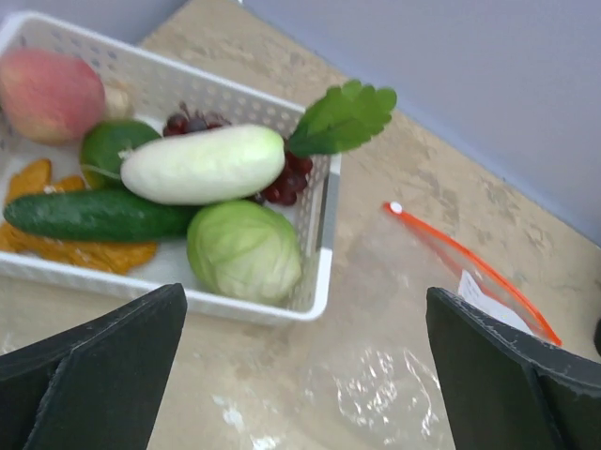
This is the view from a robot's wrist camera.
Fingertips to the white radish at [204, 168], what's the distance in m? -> 0.198 meters
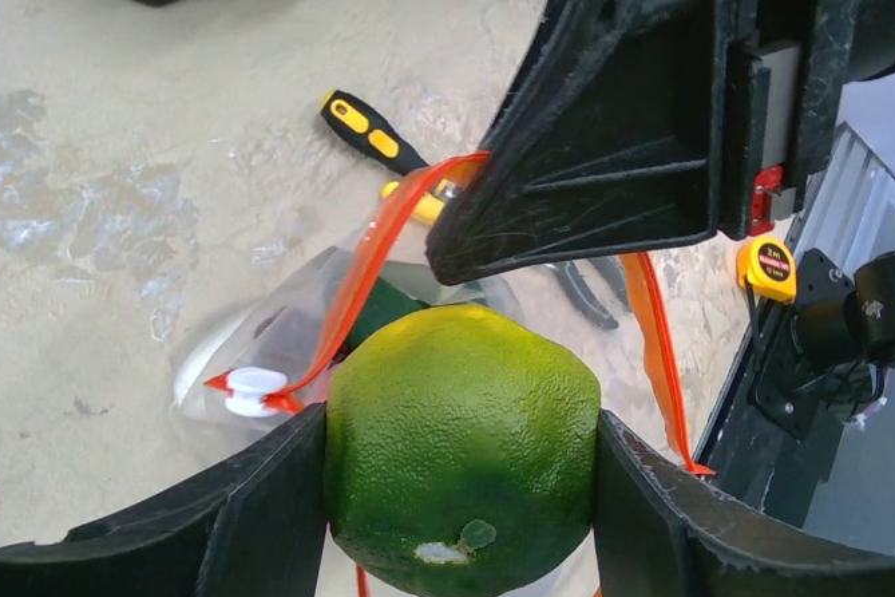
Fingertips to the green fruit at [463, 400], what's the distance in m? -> 0.028 meters
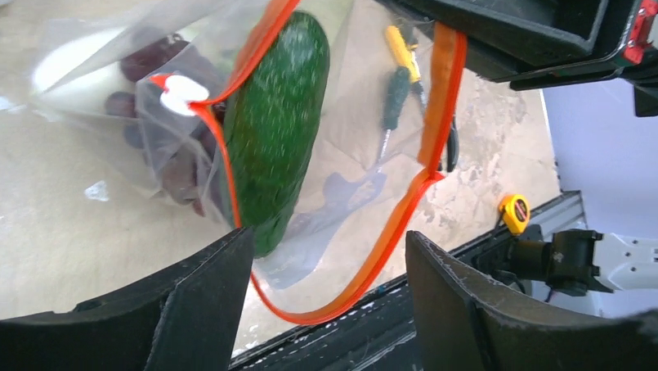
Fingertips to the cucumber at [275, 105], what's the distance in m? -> 0.057 meters
